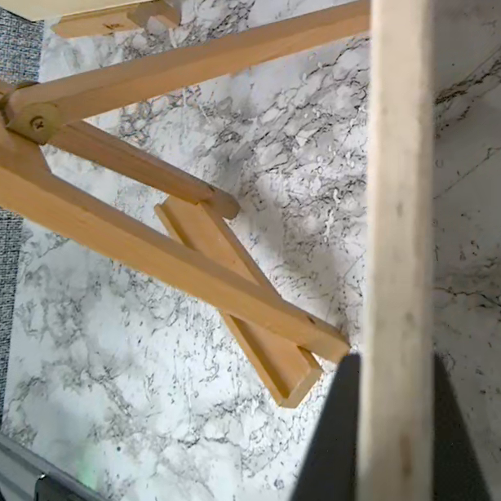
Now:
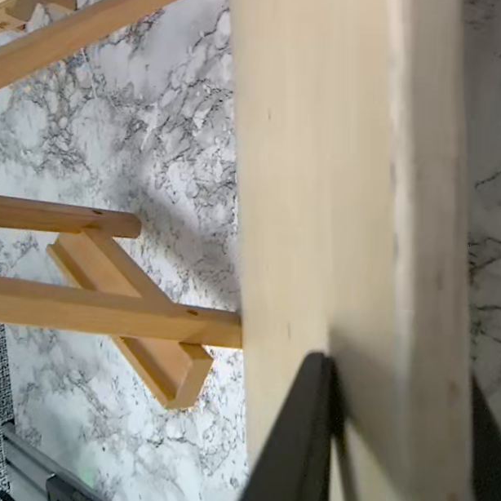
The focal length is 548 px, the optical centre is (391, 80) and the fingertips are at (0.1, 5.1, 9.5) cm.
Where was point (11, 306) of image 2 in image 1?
[162, 261]
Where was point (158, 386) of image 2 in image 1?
[274, 383]
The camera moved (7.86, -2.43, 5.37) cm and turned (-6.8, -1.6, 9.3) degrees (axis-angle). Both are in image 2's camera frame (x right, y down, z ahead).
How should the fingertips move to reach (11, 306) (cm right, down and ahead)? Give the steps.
Same point in image 1: (162, 261)
Lens distortion: small
With the camera's turn undone = (162, 261) rotated by (6.8, 1.6, -9.3) degrees = (213, 221)
Parallax in x = 213 - 11 = 202 px
Pixels from centre = 213 - 391 = -178 px
Depth = (focal length · move right - pixels from centre · move ahead) / parallax = (548 · 7.86 - (-178) · 5.37) / 202 = (4307.28 - (-955.86)) / 202 = 5263.14 / 202 = 26.1 cm
Right of the camera ≈ -18.1 cm
Down from the camera ≈ 10.1 cm
Offset = (right, down, depth) - fingertips = (-18.1, 10.1, 26.1) - (0.1, 5.1, 9.5) = (-18.2, 5.0, 16.6) cm
Is that point where the fingertips would close? no
